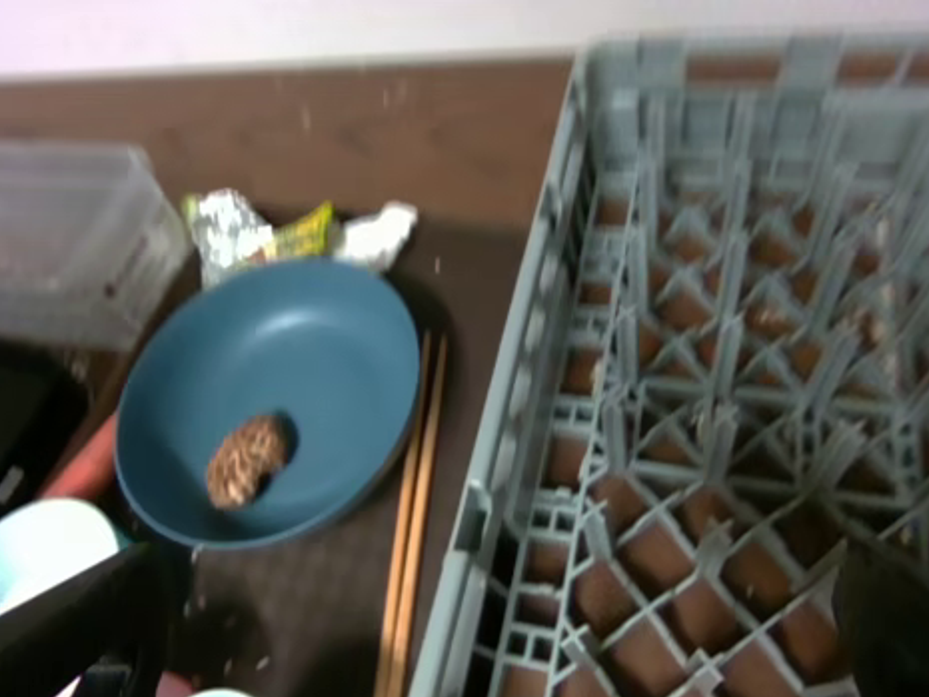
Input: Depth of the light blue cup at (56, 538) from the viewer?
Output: 39.0 cm
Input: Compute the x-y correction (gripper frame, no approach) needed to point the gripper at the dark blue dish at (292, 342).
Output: Left 15.6 cm, down 11.4 cm
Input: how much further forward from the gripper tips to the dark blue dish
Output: 35.6 cm
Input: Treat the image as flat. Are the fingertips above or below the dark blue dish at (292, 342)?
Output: Below
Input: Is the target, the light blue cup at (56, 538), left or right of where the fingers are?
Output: Left
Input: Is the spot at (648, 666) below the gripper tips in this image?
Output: Yes
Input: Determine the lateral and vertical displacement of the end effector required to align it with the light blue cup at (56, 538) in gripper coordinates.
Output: Left 27.4 cm, down 19.2 cm
